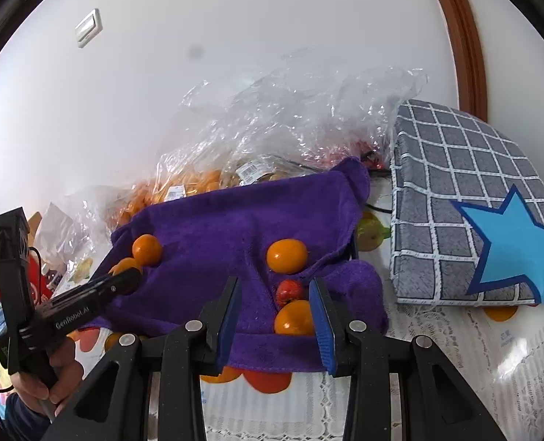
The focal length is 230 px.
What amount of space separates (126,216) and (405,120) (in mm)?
527

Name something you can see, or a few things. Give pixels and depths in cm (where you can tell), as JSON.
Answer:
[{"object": "grey checked cushion", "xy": [465, 182], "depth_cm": 18.3}, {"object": "small orange", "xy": [294, 318], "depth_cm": 13.8}, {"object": "counter", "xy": [491, 361]}]

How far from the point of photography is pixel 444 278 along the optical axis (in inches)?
5.00

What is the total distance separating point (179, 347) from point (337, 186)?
23.0 centimetres

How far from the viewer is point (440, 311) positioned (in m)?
0.127

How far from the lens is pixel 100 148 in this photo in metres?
0.456

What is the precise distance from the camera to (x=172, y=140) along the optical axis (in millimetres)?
402

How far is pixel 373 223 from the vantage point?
23.0 centimetres

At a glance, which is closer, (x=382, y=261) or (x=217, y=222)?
(x=382, y=261)

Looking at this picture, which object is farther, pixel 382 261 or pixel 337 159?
pixel 337 159

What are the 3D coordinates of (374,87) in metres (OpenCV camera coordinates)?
(0.123, -0.162, 0.218)

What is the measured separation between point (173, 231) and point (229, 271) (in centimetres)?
15.2

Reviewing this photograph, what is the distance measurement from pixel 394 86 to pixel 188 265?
0.357 meters

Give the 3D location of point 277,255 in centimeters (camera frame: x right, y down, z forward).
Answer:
(0.5, 3.1, 19.4)

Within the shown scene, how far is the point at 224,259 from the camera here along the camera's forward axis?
242 mm

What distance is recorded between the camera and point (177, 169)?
40.7 cm

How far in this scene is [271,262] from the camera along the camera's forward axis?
0.197 metres

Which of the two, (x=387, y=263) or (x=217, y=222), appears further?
(x=217, y=222)
